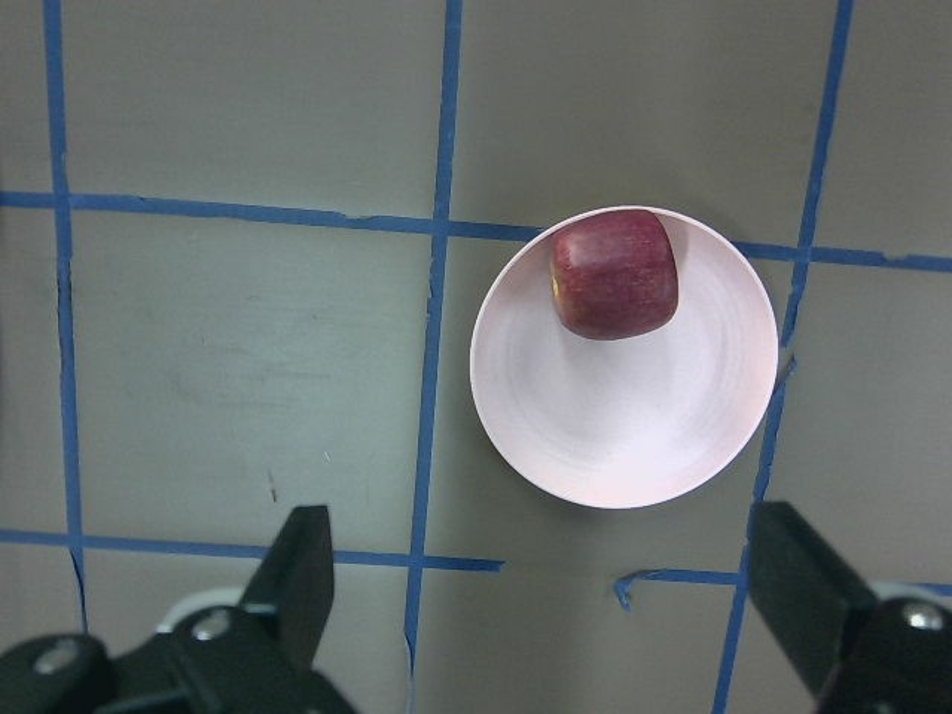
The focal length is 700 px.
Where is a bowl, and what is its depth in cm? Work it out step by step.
Position in the image: (629, 423)
Opposite edges: (470, 357), (777, 357)
Apparent size = 777 − 470 = 307 px
Physical size ≈ 19.6 cm
Depth = focal length × physical size ÷ apparent size = 700 × 19.6 ÷ 307 = 44.7 cm
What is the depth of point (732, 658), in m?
0.524
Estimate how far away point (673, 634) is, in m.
0.518
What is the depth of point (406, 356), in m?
0.465
